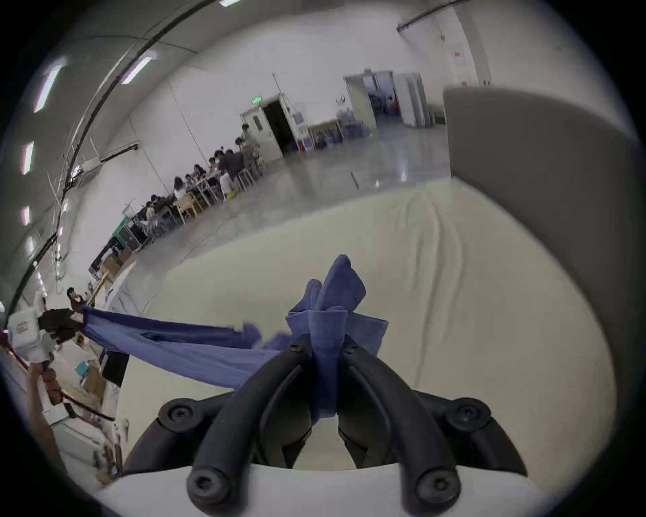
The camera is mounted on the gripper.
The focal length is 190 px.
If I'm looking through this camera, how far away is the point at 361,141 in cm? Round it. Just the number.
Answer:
446
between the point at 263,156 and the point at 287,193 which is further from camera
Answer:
point at 263,156
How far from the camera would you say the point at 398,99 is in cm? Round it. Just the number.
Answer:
446
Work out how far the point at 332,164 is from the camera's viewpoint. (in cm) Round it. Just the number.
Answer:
341
